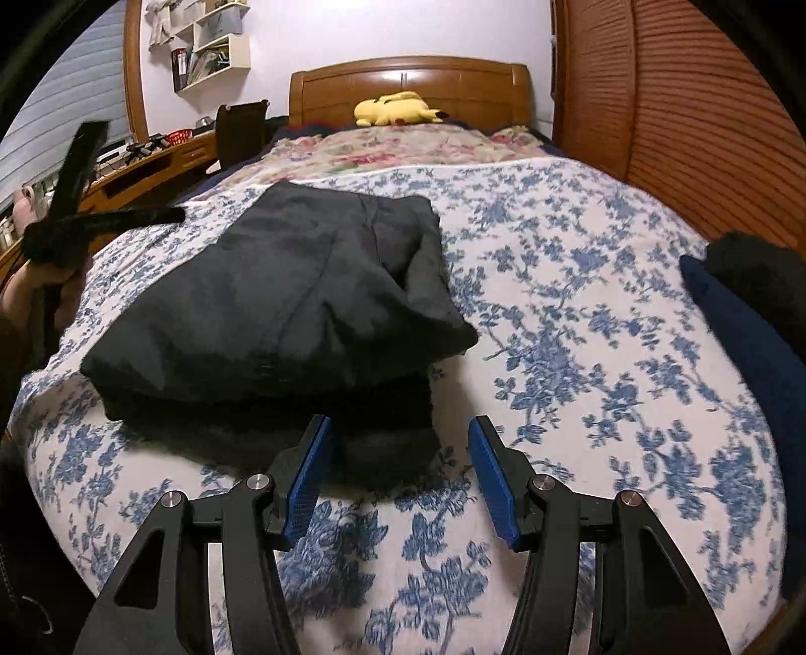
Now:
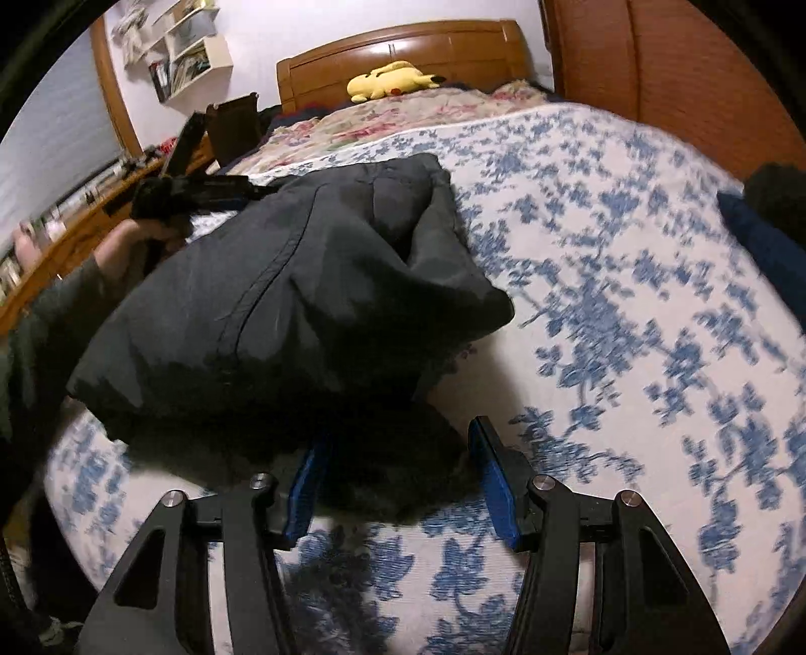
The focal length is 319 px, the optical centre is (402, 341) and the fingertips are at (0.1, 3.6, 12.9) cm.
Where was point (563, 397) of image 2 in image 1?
[514, 416]
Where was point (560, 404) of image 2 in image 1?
[511, 421]
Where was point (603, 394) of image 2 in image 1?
[546, 418]
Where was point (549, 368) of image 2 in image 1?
[504, 394]
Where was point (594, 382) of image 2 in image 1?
[540, 407]
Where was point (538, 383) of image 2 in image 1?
[494, 404]
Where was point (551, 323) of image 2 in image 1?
[510, 359]
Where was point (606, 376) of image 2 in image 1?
[551, 404]
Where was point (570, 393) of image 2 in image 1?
[519, 414]
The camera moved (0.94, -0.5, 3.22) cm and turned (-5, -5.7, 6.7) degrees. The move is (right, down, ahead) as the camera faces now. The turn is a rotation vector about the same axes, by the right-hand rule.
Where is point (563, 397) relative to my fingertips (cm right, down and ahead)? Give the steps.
Match in image 1: (514, 416)
Lens distortion: large, but it has little effect on this depth
Corrected for the turn = (514, 416) rotated by (5, 5.7, -6.7) degrees = (556, 374)
Disparity in y = 374 - 397 = -23 px
Pixels from centre = 374 - 341 = 33 px
Depth = (focal length × move down - pixels from centre × move ahead) / disparity = (319 × (-0.5) - 33 × 3.22) / (-23) = (-159.5 - 106.26) / (-23) = -265.76 / (-23) = 11.6 cm
Right of the camera ≈ 6.6 cm
Down from the camera ≈ 2.3 cm
Offset = (right, down, depth) - fingertips = (6.6, 2.3, 11.6) - (0.1, 3.6, 12.9) = (6.5, -1.3, -1.3) cm
Is that point where the fingertips would close? no
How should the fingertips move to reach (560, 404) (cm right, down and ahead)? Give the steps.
Match in image 1: (511, 421)
Lens distortion: large, but it has little effect on this depth
Corrected for the turn = (511, 421) rotated by (5, 5.7, -6.7) degrees = (553, 379)
Disparity in y = 379 - 404 = -25 px
Pixels from centre = 379 - 341 = 38 px
Depth = (focal length × move down - pixels from centre × move ahead) / disparity = (319 × (-0.5) - 38 × 3.22) / (-25) = (-159.5 - 122.36) / (-25) = -281.86 / (-25) = 11.3 cm
Right of the camera ≈ 6.3 cm
Down from the camera ≈ 2.5 cm
Offset = (right, down, depth) - fingertips = (6.3, 2.5, 11.3) - (0.1, 3.6, 12.9) = (6.2, -1.1, -1.6) cm
Is that point where the fingertips would close? no
